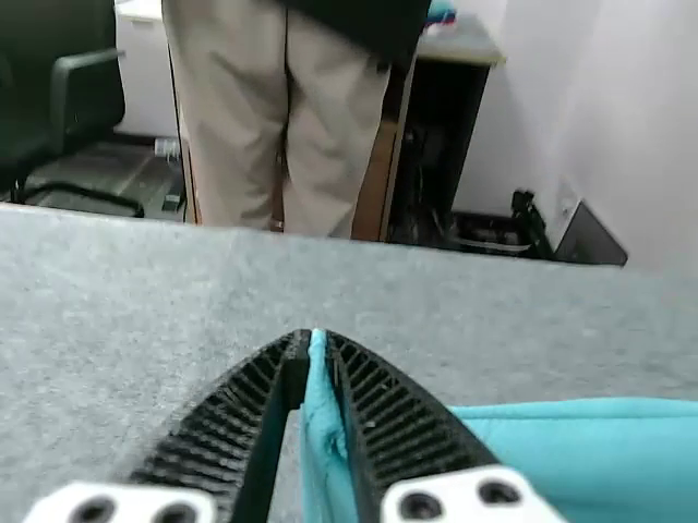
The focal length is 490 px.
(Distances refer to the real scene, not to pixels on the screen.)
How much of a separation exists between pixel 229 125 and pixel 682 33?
0.844 meters

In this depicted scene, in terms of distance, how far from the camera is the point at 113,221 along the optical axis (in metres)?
0.584

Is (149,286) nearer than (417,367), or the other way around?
(417,367)

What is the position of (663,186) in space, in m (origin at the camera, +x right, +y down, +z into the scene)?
(0.645, -0.135, 0.985)

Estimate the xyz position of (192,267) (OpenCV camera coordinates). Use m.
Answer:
(-0.149, 0.013, 0.509)

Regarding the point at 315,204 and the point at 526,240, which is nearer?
the point at 315,204

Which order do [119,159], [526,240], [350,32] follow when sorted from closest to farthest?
[350,32]
[526,240]
[119,159]

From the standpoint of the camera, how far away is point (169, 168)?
2.026 m

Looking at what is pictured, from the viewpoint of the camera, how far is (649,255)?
1026 mm

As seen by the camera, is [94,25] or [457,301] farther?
[94,25]

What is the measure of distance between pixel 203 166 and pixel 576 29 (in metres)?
0.990

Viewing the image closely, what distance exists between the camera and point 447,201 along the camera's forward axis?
1.704 meters

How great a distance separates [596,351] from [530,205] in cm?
122.5

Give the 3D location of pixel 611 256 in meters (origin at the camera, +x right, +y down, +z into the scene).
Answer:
(0.635, 0.003, 1.157)

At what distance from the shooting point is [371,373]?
11.3 centimetres

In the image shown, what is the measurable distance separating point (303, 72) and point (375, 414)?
74.3 cm

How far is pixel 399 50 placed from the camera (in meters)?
0.752

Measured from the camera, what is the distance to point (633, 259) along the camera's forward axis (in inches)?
42.51

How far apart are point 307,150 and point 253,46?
188mm

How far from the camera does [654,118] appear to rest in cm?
100.1

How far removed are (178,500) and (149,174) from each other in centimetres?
207.9

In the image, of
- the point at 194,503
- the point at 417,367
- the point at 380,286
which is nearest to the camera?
the point at 194,503

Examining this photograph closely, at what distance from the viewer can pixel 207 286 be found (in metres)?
0.484
